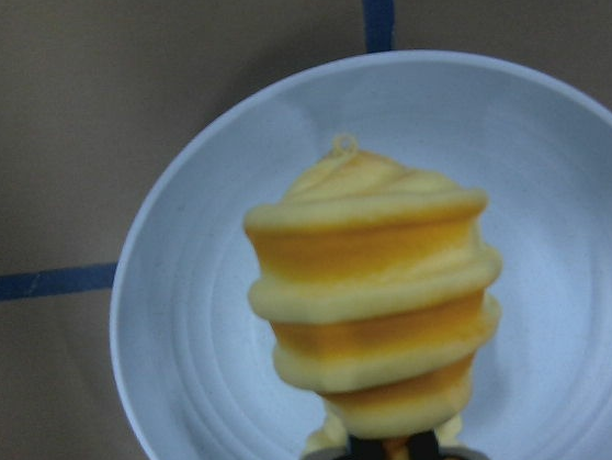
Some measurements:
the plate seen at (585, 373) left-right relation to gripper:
right
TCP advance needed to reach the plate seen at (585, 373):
1.5 inches
